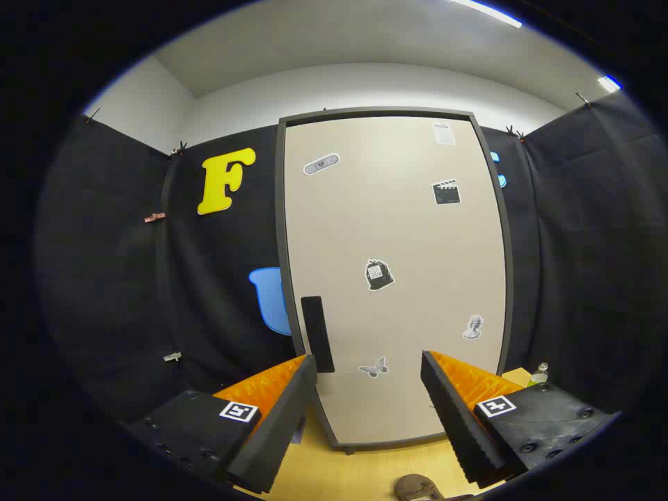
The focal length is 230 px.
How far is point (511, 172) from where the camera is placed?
83.0 centimetres

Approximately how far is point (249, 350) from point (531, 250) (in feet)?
4.630

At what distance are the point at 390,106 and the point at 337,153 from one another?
0.560ft

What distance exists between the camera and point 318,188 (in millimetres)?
348

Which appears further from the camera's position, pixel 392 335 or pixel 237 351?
pixel 237 351

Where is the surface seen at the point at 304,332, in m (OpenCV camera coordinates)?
(-0.051, 0.149, 0.341)

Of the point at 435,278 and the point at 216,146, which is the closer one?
the point at 435,278

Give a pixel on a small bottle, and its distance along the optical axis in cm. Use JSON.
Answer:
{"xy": [539, 374], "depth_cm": 37.2}

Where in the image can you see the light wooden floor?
(361, 470)

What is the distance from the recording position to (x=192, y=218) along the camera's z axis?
86.6 centimetres

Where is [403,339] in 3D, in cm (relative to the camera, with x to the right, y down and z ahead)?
(10.6, 16.1, 32.0)

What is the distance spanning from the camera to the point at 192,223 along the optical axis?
2.837 ft

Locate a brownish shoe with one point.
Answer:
[419,488]

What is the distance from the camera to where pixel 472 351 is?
30.6cm

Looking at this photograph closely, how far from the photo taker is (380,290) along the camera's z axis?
1.074 feet

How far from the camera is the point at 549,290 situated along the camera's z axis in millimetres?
744

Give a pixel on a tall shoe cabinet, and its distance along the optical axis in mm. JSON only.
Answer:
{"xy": [396, 278], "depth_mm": 325}

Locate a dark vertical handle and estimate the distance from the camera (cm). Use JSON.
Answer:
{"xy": [317, 334], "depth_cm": 33.7}

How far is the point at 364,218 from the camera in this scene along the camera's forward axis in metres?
0.335

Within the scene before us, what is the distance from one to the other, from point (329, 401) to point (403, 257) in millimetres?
327

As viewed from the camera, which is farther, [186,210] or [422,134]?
[186,210]

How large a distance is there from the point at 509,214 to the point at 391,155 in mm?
881
